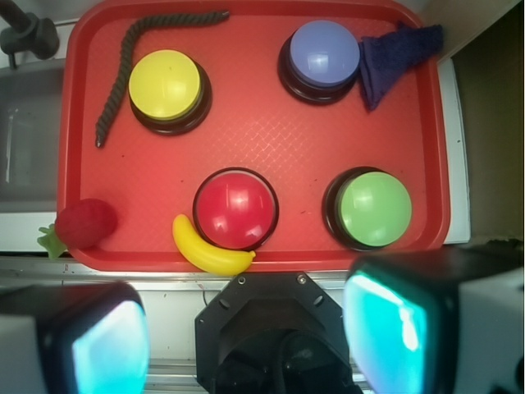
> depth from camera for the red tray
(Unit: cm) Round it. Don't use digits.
twenty-nine centimetres
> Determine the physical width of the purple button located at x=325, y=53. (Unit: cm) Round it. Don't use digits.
seven centimetres
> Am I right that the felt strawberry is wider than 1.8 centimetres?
yes
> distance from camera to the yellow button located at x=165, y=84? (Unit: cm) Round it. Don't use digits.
twenty-five centimetres
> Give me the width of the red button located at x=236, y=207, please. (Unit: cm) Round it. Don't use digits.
eight centimetres
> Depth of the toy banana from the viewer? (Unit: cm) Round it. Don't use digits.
twenty-five centimetres
